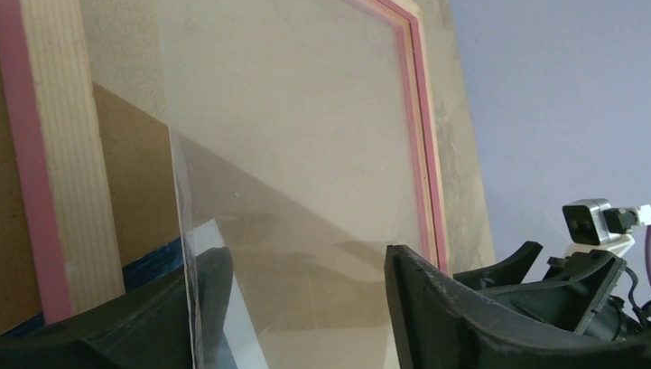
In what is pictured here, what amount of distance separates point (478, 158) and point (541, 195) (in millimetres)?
109

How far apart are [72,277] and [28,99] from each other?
5.4 cm

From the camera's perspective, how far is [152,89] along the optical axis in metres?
0.154

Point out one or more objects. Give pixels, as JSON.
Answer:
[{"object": "clear sheet", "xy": [283, 147]}]

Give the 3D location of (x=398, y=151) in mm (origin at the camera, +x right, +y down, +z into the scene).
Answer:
(66, -29, 348)

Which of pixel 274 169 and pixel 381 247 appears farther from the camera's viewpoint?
pixel 381 247

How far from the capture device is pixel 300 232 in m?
0.220

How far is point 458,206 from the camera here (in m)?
0.487

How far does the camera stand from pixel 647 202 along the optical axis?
0.528 meters

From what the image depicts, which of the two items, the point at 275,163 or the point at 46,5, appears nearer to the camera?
the point at 46,5

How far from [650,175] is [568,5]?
9.99 inches

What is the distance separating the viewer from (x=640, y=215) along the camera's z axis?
34.5 cm

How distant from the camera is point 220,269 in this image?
14.0 cm

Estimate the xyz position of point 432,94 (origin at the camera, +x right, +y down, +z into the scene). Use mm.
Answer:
(123, -103, 444)

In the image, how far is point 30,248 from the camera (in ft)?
0.378

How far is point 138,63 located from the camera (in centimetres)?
15.0

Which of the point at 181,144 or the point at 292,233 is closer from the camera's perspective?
the point at 181,144

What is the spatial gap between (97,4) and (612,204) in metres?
0.652
